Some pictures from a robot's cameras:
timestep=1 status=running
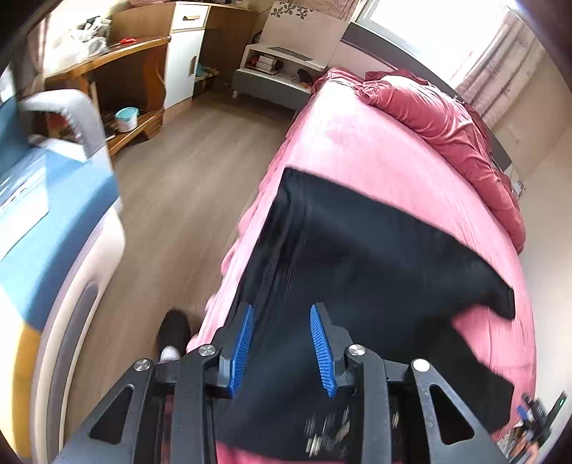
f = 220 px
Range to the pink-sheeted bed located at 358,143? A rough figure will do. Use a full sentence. The pink-sheeted bed located at 358,143 is at a depth of 48 centimetres.
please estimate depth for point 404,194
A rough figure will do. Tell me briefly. Along the camera's viewing axis, point 404,194 is 42 centimetres out.
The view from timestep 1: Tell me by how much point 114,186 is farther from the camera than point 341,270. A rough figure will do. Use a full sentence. The distance from the camera to point 114,186 exceeds that to point 341,270 by 13 centimetres.
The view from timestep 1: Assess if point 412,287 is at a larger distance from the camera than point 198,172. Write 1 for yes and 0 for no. 0
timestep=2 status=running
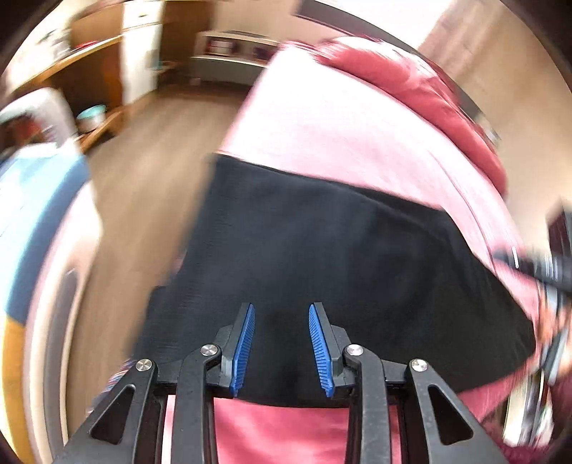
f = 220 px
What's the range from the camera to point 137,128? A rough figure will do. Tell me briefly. Point 137,128 is at a depth of 82 centimetres.
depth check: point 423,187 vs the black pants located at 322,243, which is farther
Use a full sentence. Depth comparison of point 423,187 and the black pants located at 322,243: the farther is point 423,187.
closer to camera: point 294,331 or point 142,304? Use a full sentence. Looking at point 294,331 and point 142,304, the camera sits closer to point 294,331.
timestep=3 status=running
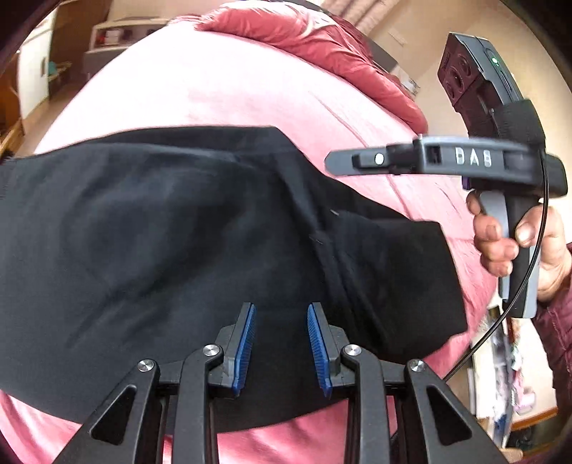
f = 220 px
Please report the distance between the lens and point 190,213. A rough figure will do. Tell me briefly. Along the camera's viewing axis, point 190,213 is 16 centimetres out.
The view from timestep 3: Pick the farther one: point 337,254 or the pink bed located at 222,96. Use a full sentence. Given point 337,254 and the pink bed located at 222,96, the farther one from the lens is the pink bed located at 222,96.
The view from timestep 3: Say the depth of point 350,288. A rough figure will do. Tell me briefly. The distance from the camera to point 350,288 is 20 centimetres.
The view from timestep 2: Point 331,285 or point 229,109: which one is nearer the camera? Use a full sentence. Between point 229,109 and point 331,285, the nearer to the camera turns out to be point 331,285.
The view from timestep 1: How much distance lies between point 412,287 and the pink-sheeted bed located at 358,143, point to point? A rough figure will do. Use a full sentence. The Euclidean distance from point 412,287 to the pink-sheeted bed located at 358,143 measures 39 centimetres.
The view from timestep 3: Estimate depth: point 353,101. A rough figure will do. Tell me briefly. The range from the camera to point 353,101 is 63 centimetres.
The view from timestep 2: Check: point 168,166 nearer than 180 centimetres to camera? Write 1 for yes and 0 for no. 1
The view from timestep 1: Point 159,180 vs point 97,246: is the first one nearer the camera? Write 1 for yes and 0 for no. 0
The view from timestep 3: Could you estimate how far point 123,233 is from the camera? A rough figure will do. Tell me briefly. The camera is separated from point 123,233 by 13 centimetres.
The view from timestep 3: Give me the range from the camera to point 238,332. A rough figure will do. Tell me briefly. Looking through the camera, point 238,332 is about 9 centimetres away.
